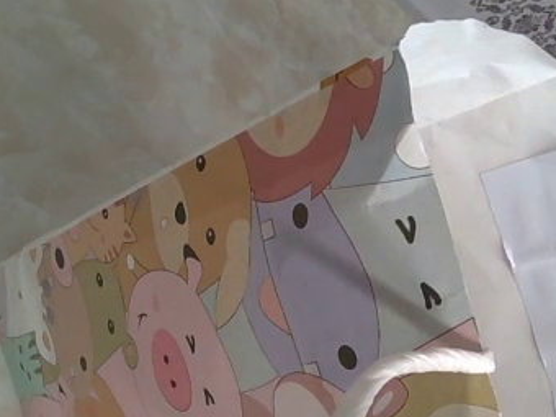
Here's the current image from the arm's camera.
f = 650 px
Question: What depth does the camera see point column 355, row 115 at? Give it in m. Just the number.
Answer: 0.149

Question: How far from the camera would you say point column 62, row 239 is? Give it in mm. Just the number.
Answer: 268

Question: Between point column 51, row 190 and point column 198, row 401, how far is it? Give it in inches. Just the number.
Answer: 7.9

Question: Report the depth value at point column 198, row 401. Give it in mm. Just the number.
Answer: 209

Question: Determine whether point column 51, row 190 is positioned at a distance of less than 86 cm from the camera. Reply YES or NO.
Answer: YES

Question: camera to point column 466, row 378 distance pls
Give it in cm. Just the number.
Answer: 13.1

